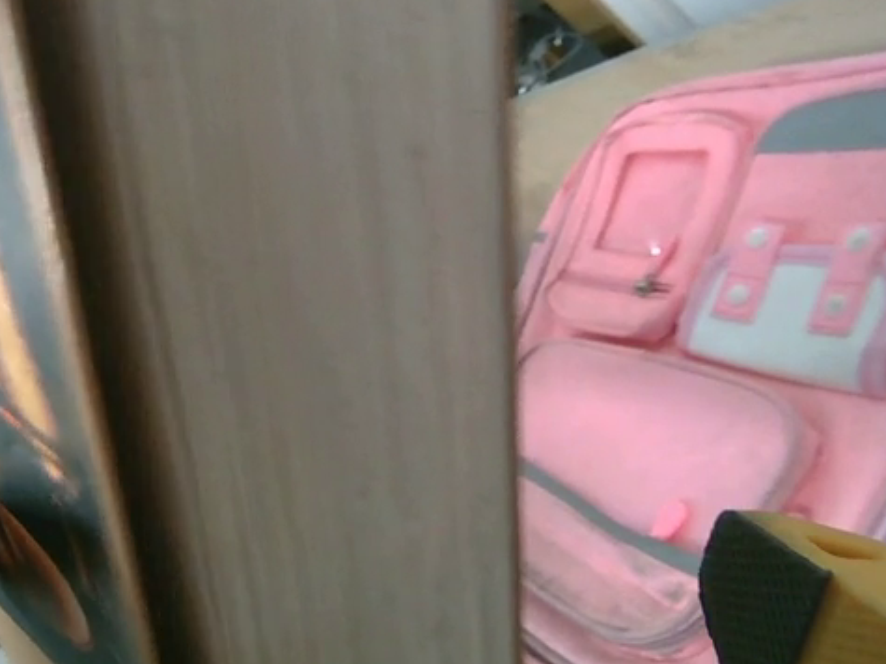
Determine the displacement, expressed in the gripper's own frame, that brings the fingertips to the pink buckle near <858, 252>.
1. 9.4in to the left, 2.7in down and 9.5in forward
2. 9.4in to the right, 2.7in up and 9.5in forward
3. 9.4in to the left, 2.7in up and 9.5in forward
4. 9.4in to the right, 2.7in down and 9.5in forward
4. 9.4in to the right, 2.7in down and 9.5in forward
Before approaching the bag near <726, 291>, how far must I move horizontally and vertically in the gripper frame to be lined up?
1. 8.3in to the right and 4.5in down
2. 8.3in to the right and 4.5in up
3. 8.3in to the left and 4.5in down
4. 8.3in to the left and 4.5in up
1. 8.3in to the right and 4.5in down
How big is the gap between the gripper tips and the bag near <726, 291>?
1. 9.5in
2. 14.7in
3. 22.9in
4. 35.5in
2. 14.7in
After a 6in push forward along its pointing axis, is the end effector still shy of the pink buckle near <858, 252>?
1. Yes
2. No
1. Yes
